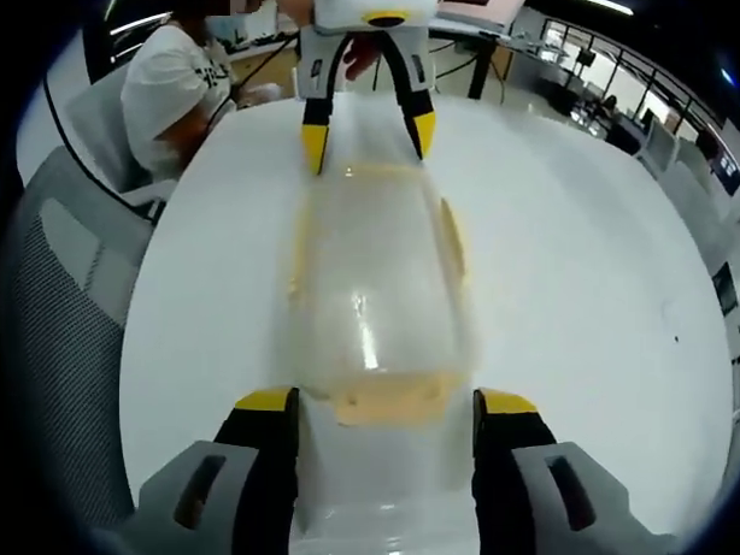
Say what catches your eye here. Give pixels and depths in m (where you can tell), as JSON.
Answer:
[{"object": "white shirt", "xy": [172, 77]}, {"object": "container", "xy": [370, 300], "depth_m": 0.160}]

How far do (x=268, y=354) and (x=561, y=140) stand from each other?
550mm

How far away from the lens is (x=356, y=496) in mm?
100

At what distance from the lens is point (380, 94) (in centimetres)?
34.6

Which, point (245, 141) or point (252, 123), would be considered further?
point (252, 123)

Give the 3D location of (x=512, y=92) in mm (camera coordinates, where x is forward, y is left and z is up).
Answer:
(2770, -2213, 2957)

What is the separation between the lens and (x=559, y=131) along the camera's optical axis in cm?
35.4

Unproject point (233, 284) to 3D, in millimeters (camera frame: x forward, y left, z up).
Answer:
(165, 98, -5)

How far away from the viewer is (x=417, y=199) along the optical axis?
207 mm

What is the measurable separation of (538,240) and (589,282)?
67mm

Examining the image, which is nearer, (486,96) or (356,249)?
(356,249)

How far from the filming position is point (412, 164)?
0.772 feet

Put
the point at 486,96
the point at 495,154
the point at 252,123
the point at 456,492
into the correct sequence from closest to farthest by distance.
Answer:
the point at 456,492 → the point at 495,154 → the point at 252,123 → the point at 486,96

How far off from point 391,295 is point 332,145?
18.9cm

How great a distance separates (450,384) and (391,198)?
0.151 m

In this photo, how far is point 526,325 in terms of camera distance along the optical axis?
0.498 ft

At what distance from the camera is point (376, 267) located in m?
0.172

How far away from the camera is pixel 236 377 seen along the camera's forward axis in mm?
133
